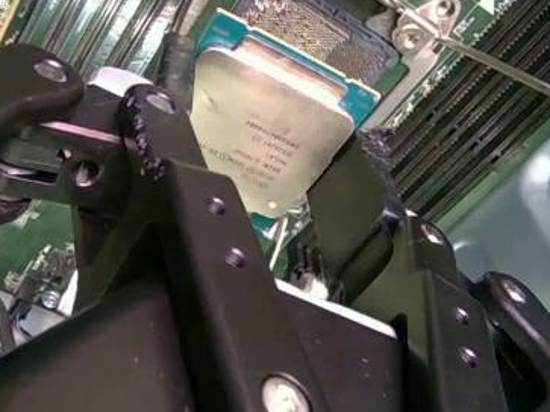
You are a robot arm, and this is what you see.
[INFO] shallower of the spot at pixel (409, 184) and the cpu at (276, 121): the cpu at (276, 121)
